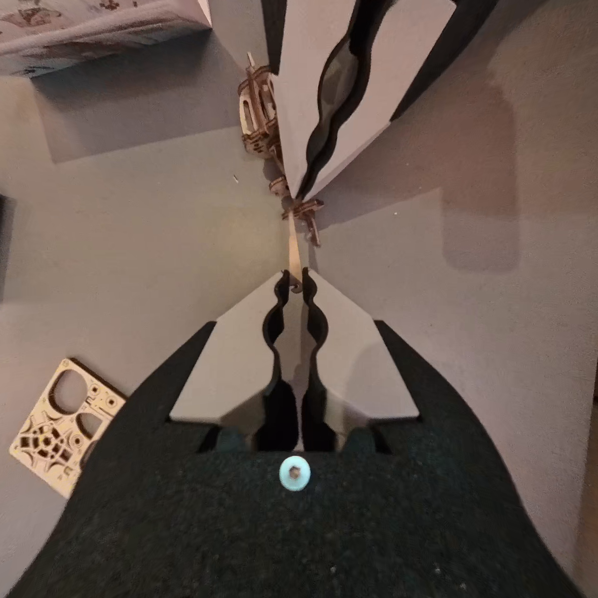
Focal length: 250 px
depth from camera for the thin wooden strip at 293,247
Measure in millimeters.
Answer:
154 millimeters
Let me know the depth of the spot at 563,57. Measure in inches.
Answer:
6.9 inches
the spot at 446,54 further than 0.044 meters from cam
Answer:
yep
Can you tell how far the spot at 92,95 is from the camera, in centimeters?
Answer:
20.9 centimeters
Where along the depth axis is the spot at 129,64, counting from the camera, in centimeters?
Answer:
20.6 centimeters
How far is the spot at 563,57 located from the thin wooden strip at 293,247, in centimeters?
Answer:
23.3 centimeters
